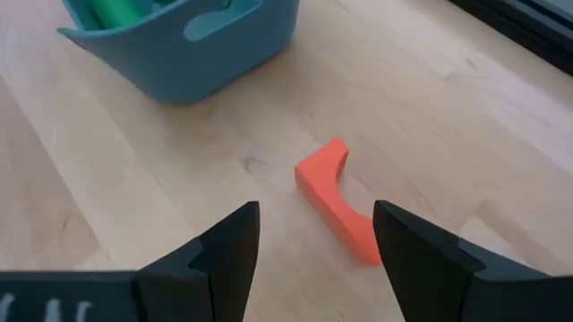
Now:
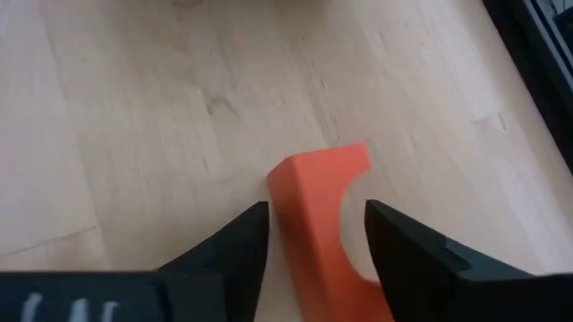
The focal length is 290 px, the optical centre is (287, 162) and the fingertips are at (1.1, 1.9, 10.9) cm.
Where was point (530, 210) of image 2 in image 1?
[531, 126]
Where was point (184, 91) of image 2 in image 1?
[226, 163]
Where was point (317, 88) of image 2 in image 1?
[310, 122]
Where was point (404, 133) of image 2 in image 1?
[387, 119]
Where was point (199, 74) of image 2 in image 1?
[231, 150]
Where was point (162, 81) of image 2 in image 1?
[209, 161]
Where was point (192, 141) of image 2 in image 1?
[244, 192]
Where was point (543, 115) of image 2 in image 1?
[521, 43]
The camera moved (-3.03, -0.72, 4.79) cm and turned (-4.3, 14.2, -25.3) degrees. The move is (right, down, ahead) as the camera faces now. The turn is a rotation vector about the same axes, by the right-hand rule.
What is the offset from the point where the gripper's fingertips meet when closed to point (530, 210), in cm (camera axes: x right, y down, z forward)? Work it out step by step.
In image 1: (531, 126)
Lens distortion: small
With the camera's turn undone = (531, 126) rotated by (4.3, -14.2, 25.3) degrees = (427, 189)
Shift in x = 427 − 530 = -103 px
Pixels from centre = 427 − 287 = 140 px
Depth = (focal length × move right − pixels from centre × move ahead) ÷ shift = (290 × (-3.03) − 140 × 4.79) ÷ (-103) = (-878.7 − 670.6) ÷ (-103) = -1549.3 ÷ (-103) = 15.0 cm
Right of the camera ≈ 12.8 cm
Down from the camera ≈ 2.5 cm
Offset = (right, down, depth) − fingertips = (12.8, 2.5, 15.0) − (1.1, 1.9, 10.9) = (11.7, 0.6, 4.1) cm
Between the fingers? no
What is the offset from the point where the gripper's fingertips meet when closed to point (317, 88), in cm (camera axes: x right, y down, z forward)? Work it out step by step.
In image 1: (310, 122)
Lens distortion: small
With the camera's turn undone = (310, 122) rotated by (4.3, -14.2, 25.3) degrees = (260, 98)
Shift in x = 260 − 317 = -57 px
Pixels from centre = 260 − 287 = -27 px
Depth = (focal length × move right − pixels from centre × move ahead) ÷ shift = (290 × (-3.03) − (-27) × 4.79) ÷ (-57) = (-878.7 − (-129.33)) ÷ (-57) = -749.37 ÷ (-57) = 13.1 cm
Right of the camera = (x − centre x) × depth ÷ focal length = (317 − 287) × 13.1 ÷ 290 = 1.4 cm
Down from the camera = (y − centre y) × depth ÷ focal length = (88 − 162) × 13.1 ÷ 290 = -3.3 cm
Offset = (right, down, depth) − fingertips = (1.4, -3.3, 13.1) − (1.1, 1.9, 10.9) = (0.3, -5.2, 2.2) cm
Between the fingers? no
